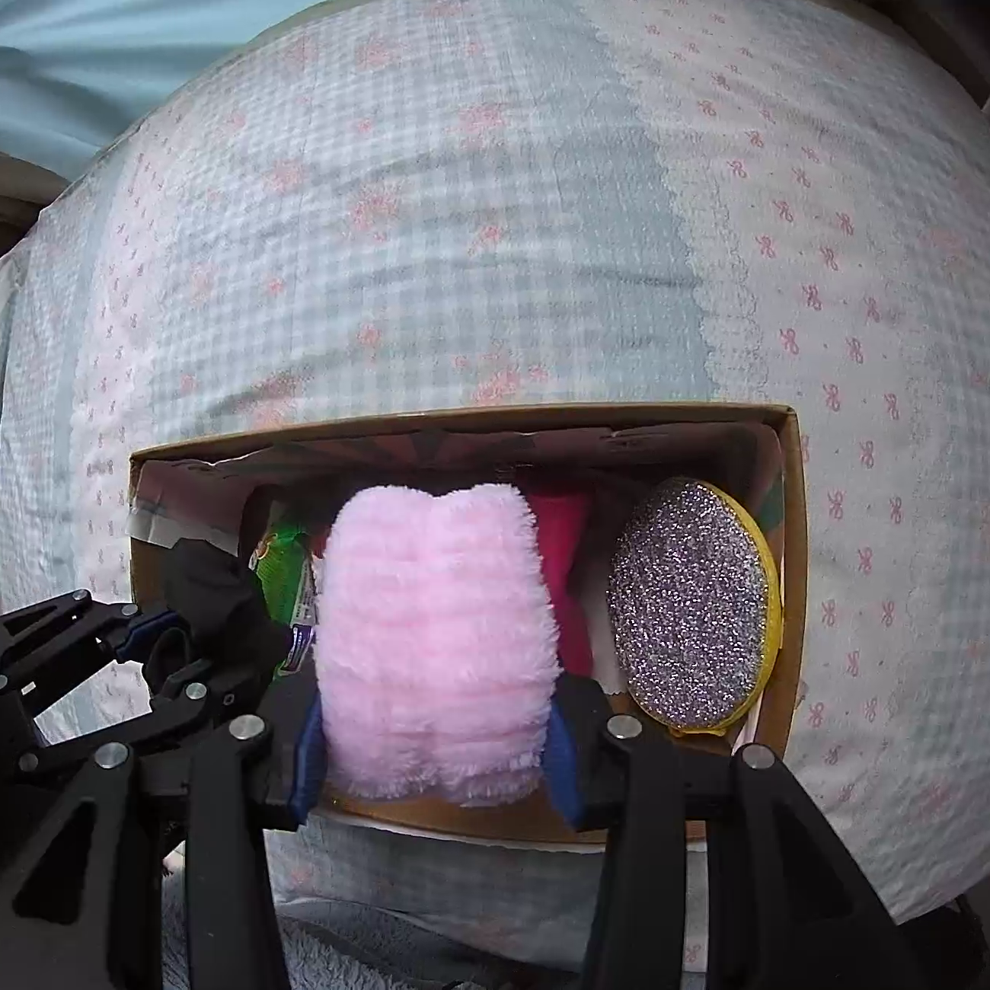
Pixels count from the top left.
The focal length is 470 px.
**Considering only the fluffy pink sock @ <434, 640> and the black sock @ <221, 598>, is the black sock @ <221, 598> in the foreground or the background?**
the background

**To shift the view from the fluffy pink sock @ <434, 640> toward the black sock @ <221, 598>, should the camera pan left or right?**
left

**If the photo were rotated 180 degrees, would the black sock @ <221, 598> be to the left or right of the fluffy pink sock @ <434, 640>?**
right

